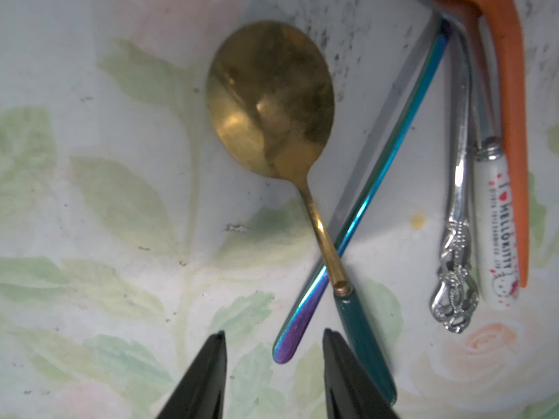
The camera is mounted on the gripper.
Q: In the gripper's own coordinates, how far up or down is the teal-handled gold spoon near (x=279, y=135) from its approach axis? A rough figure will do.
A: 6 centimeters up
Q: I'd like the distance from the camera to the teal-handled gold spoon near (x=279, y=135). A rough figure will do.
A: 9 centimeters
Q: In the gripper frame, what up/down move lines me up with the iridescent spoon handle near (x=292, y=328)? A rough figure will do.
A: 3 centimeters down
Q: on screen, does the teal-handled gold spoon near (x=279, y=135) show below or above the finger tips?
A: above
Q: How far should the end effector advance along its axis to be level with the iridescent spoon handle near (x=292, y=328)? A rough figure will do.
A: 3 centimeters
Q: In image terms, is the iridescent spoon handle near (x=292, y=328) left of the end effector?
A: no
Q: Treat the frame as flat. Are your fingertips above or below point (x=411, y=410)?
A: above
